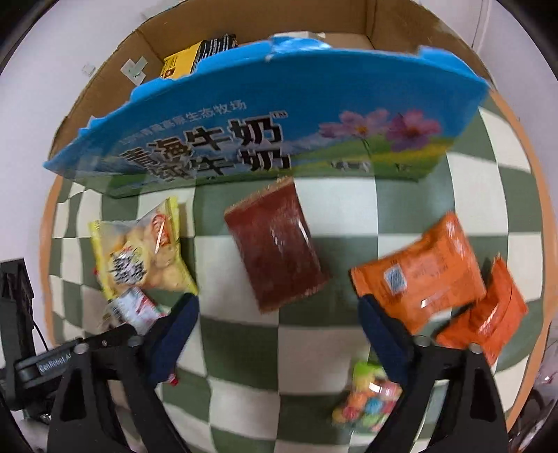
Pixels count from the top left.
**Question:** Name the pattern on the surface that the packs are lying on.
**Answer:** green and white checks

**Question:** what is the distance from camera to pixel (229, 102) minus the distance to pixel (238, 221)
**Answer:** Looks like -85 millimetres.

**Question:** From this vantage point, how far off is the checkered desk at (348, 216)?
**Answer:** Estimated at 160 millimetres.

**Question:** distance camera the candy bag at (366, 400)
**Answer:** About 130 millimetres from the camera.

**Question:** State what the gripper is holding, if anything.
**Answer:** nothing

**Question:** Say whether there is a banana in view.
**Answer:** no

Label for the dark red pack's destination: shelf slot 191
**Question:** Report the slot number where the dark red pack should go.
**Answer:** slot 191

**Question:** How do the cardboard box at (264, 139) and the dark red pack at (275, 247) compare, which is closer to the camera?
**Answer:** I'd say the cardboard box.

